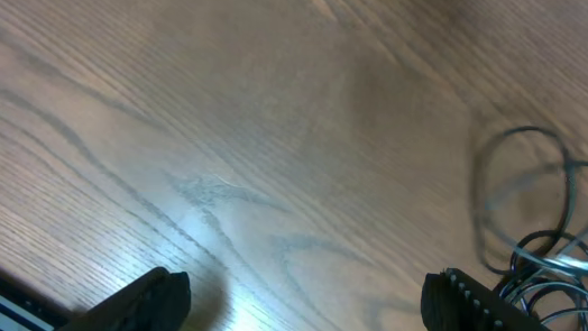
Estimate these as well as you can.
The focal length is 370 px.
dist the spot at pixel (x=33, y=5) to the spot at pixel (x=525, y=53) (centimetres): 48.9
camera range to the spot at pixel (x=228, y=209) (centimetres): 36.2
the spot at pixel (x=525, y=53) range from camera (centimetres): 36.0
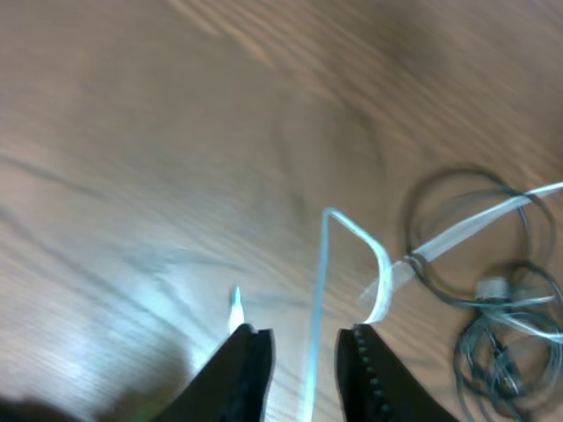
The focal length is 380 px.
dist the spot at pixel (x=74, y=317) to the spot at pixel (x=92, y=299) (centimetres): 2.2
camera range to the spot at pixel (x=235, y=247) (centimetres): 36.4
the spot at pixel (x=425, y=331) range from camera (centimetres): 37.5
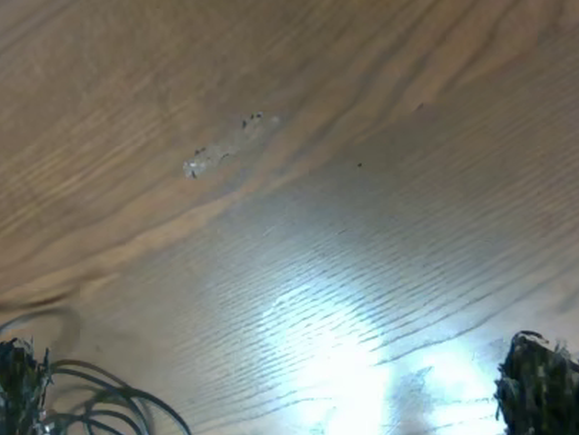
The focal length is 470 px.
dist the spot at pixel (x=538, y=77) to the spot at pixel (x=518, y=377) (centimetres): 27.7
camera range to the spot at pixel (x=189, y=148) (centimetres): 34.5
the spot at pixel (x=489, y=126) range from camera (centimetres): 31.9
